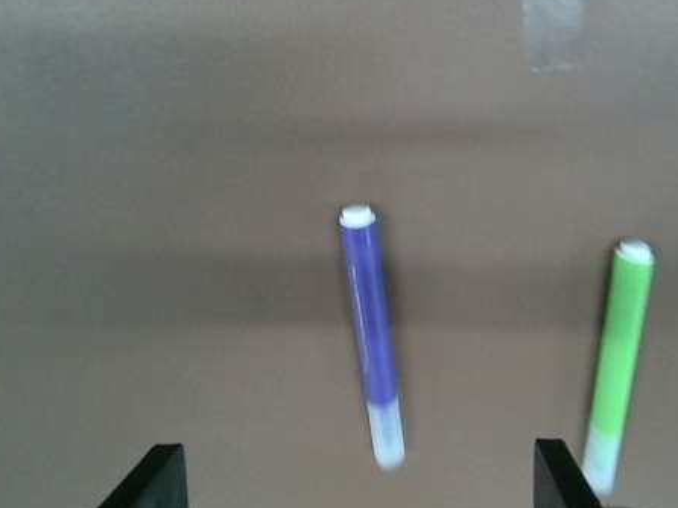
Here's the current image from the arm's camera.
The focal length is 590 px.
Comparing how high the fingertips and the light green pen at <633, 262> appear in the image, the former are lower.
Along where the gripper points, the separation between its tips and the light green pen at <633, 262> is 4 inches.
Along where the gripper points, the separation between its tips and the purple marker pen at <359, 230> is 4 inches.
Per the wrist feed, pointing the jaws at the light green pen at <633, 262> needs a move up.
